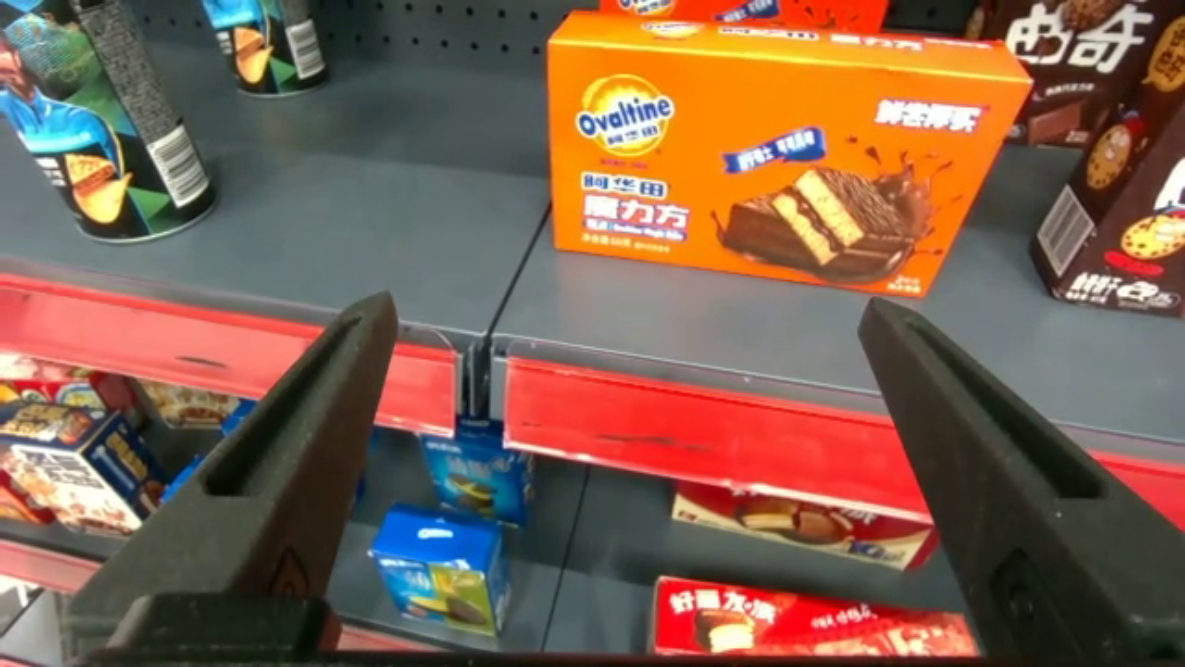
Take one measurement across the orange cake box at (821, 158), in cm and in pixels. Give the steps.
True span ≈ 16.5 cm
Endpoints: (551, 139), (987, 171)
Apparent span = sqrt((987 - 551)^2 + (171 - 139)^2) = 437 px
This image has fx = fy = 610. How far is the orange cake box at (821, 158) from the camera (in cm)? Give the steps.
Distance from the camera = focal length * true span / apparent span = 610 * 16.5 / 437 = 23.0 cm
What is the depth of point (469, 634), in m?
0.514
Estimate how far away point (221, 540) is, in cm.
6.7
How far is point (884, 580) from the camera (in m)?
0.591
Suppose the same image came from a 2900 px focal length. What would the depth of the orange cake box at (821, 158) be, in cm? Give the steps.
Distance from the camera = focal length * true span / apparent span = 2900 * 16.5 / 437 = 109.5 cm
